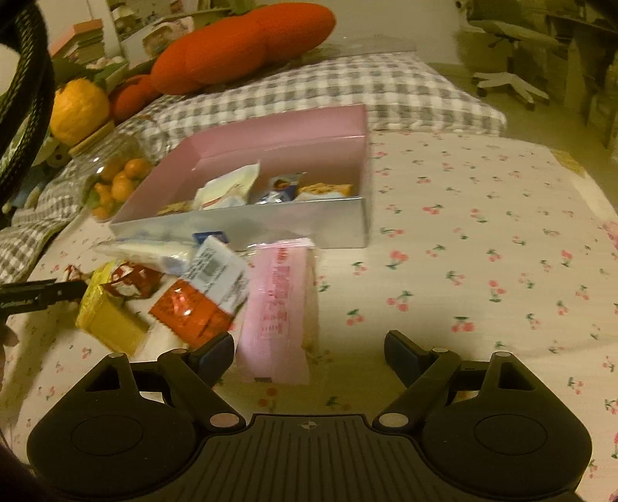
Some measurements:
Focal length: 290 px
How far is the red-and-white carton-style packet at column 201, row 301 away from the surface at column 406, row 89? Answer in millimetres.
About 354 millimetres.
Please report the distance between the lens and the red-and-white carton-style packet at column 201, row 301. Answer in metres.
About 0.176 metres.
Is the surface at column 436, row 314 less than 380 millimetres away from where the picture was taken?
Yes.
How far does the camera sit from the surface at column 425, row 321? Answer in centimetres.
About 16.3 centimetres.
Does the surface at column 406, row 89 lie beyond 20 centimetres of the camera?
Yes.
